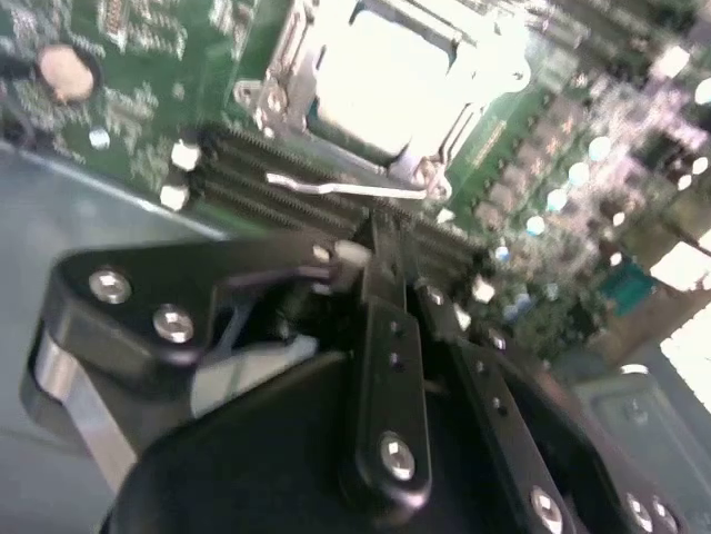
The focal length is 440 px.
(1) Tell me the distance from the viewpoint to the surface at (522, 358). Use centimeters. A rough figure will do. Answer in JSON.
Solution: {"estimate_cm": 11}
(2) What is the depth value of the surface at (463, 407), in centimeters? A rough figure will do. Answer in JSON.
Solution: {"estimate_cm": 8}
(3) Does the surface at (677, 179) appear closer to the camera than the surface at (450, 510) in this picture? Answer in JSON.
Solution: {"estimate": false}
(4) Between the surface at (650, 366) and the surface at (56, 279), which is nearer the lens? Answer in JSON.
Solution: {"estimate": "surface at (56, 279)"}
